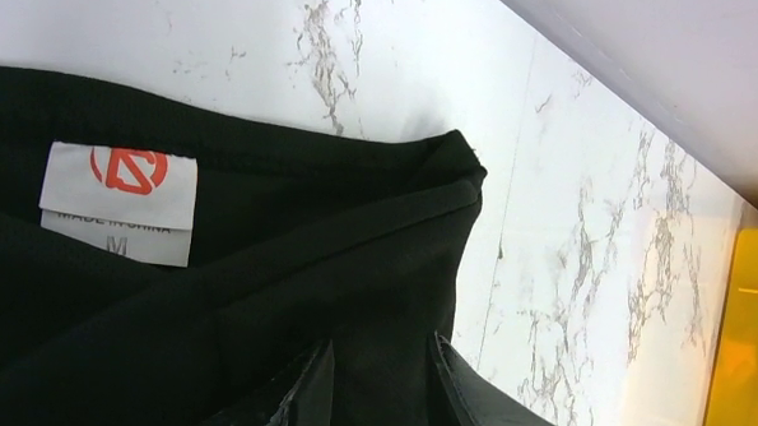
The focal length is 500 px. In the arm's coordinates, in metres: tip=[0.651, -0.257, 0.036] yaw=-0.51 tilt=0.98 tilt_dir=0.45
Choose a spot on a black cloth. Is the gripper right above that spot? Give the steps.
Black cloth: pixel (330, 239)
Where the gripper would land: (371, 347)
Gap right in the image: about -0.015 m
Gap up in the image: about 0.033 m
Image right, in the arm's axes = (cos(yaw), sin(yaw)) = (cos(-0.51), sin(-0.51)) = (0.873, -0.488)
Image up, in the arm's axes = (-sin(yaw), cos(yaw)) = (0.488, 0.873)
Move = gap right * image right + gap up * image up = -0.015 * (0.873, -0.488) + 0.033 * (0.488, 0.873) = (0.003, 0.036) m
Goal = tip + move = (0.651, -0.257) + (0.003, 0.036) = (0.654, -0.221) m
Length of the move = sqrt(0.003^2 + 0.036^2) = 0.036 m
Lined up (within 0.02 m)? 0.036 >= 0.02, so no
